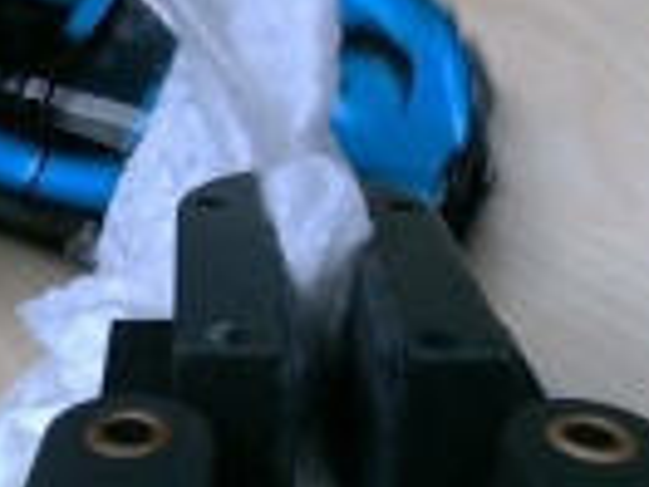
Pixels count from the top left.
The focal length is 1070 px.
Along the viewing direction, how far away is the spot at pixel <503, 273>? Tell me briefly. Looks like 180 mm.
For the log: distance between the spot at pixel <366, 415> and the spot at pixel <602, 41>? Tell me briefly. approx 142 mm
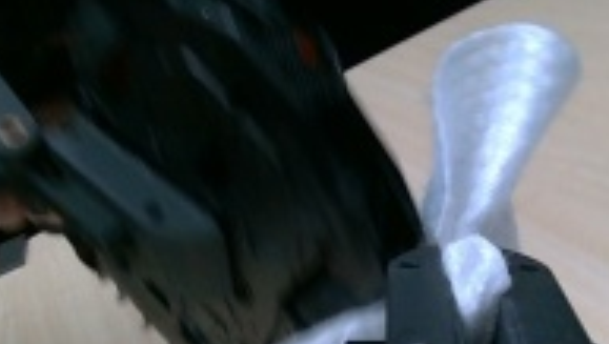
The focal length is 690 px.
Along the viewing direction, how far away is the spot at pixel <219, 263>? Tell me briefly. Looks like 131 mm.
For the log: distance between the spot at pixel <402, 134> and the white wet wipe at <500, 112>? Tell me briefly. approx 319 mm
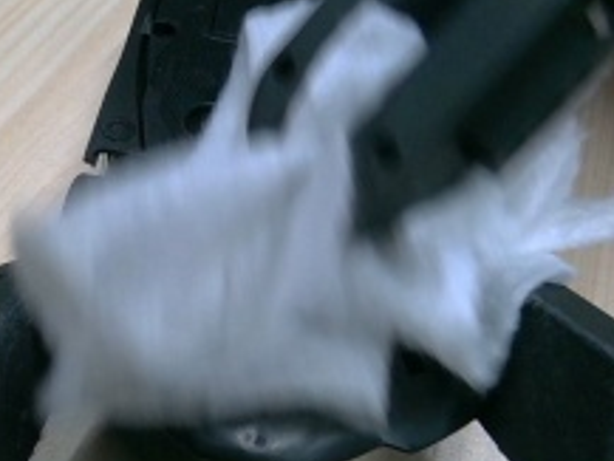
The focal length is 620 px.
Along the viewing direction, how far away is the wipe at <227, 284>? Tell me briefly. Looks like 77 mm.
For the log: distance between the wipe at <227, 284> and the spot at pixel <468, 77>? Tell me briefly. approx 36 mm
